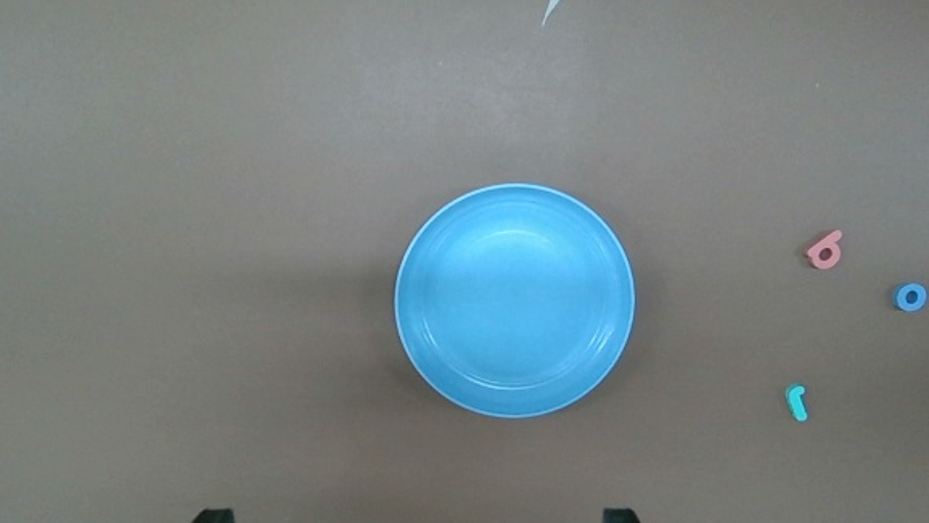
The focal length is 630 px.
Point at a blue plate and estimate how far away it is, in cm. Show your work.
Position in the image: (513, 292)
Opposite edges: (430, 384), (597, 217)
Apparent span = √((597 − 430)² + (384 − 217)²) = 236 px
Actual span ≈ 19.6 cm
Distance from the camera = focal length × actual span ÷ apparent span = 630 × 19.6 ÷ 236 = 52.3 cm
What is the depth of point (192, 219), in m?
0.527
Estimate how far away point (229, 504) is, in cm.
57.4
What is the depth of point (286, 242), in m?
0.530
